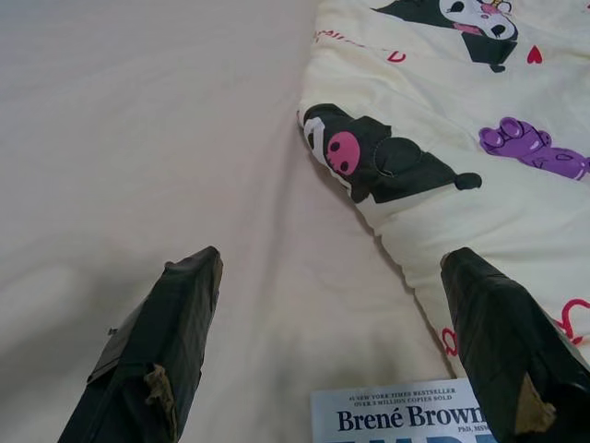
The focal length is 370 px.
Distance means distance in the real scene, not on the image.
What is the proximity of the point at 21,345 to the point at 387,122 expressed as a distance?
14.69 inches

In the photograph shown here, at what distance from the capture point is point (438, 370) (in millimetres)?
298

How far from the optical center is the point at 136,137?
0.46 metres

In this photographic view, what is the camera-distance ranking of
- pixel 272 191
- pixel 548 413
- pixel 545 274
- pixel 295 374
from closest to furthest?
pixel 548 413 < pixel 545 274 < pixel 295 374 < pixel 272 191

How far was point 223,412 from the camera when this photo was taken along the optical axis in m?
0.29

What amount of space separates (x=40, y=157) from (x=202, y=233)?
242mm

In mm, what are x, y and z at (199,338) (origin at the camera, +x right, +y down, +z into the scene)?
(-22, 28, 86)

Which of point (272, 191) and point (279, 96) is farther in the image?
point (279, 96)

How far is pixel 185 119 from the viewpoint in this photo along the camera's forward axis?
48.1cm

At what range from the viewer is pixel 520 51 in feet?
1.53

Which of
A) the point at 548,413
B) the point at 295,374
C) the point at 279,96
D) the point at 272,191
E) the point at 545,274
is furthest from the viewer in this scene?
the point at 279,96

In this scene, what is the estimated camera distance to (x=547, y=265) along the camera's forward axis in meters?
0.25

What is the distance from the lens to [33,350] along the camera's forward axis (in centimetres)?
31.2

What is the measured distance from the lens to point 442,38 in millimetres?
476

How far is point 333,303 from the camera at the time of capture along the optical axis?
13.22 inches

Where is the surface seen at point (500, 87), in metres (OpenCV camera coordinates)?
(0.232, -0.149, 0.424)

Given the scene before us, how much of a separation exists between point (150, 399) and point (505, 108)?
0.45 meters

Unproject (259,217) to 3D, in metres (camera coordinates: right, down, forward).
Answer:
(-0.038, -0.001, 0.390)

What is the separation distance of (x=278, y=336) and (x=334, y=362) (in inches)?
2.00

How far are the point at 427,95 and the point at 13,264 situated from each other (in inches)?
17.93

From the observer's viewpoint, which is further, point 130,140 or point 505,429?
point 130,140

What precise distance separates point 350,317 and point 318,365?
0.163 ft
